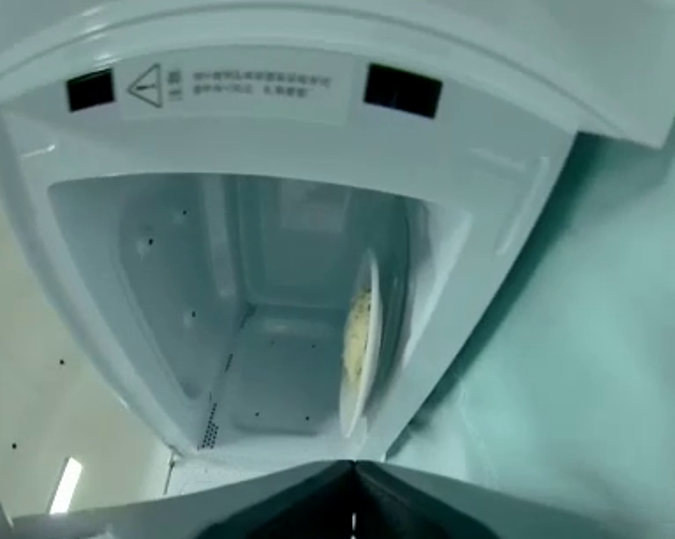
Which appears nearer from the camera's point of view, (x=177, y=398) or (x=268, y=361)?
(x=177, y=398)

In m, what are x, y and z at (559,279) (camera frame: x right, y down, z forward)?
(0.093, 0.000, 0.092)

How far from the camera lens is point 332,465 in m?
0.086

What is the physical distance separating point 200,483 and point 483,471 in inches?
10.59

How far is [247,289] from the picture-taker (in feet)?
1.386

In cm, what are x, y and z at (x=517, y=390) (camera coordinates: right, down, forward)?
(8.5, 5.4, 10.0)

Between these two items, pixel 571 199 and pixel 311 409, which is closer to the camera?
pixel 571 199

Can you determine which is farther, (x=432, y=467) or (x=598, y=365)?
(x=432, y=467)

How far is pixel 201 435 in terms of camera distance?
9.42 inches

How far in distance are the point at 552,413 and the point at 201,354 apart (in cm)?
32.9

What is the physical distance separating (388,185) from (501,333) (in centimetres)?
10.0

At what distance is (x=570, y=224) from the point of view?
3.58 inches

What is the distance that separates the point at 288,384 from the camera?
1.082ft

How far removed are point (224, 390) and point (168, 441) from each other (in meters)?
0.097

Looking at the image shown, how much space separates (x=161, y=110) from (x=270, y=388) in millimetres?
327

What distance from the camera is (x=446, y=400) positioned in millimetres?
158

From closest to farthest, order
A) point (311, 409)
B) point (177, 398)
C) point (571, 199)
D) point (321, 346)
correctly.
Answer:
1. point (571, 199)
2. point (177, 398)
3. point (311, 409)
4. point (321, 346)

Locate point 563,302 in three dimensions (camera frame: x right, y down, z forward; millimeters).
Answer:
(92, 9, 88)

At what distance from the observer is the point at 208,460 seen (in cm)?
22.0

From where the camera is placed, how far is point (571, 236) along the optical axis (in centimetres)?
8.9

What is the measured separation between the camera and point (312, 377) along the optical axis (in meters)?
0.344

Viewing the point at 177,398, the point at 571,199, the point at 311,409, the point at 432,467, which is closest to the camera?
the point at 571,199

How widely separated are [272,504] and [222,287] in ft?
1.157
